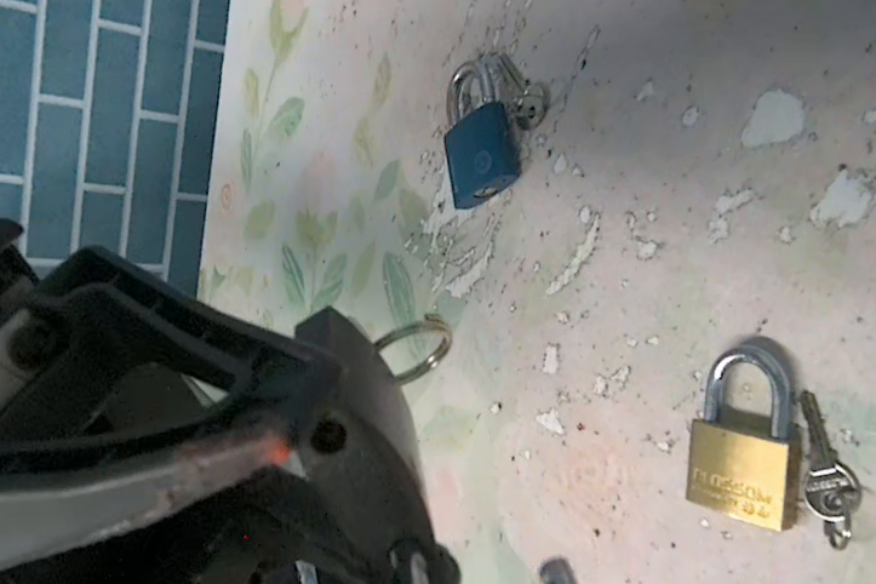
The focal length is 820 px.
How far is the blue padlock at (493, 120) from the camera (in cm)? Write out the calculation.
Actual size ≈ 6.6 cm
Opposite edges: (488, 197), (499, 54)
Apparent size = √((499 - 488)² + (197 - 54)²) = 143 px
Depth = focal length × actual size / apparent size = 820 × 6.6 / 143 = 37.8 cm
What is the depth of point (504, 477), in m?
0.372
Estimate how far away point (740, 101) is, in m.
0.280
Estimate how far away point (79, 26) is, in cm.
65.9
